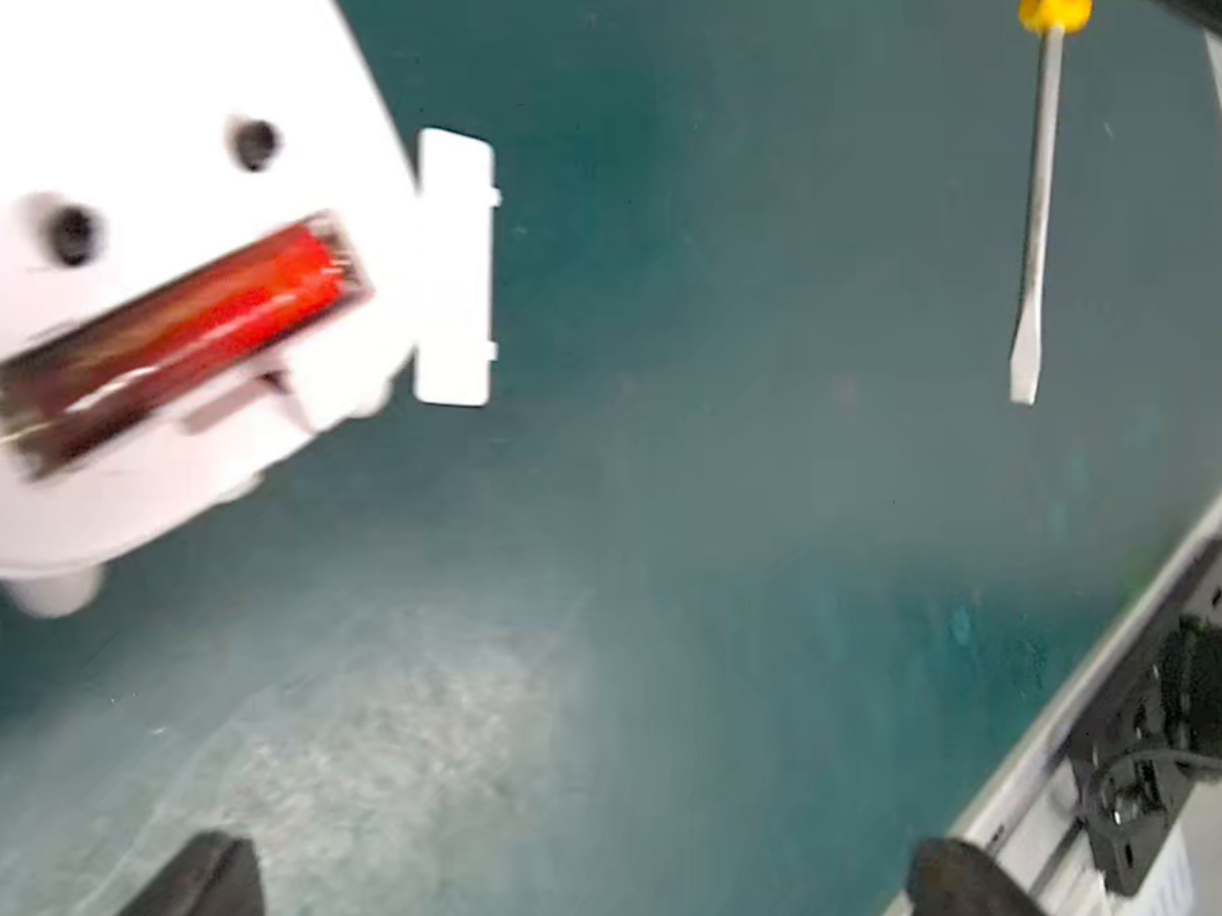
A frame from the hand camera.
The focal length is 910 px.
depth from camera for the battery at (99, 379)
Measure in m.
The depth is 0.121 m.
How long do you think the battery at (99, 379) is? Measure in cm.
5.3 cm end to end.
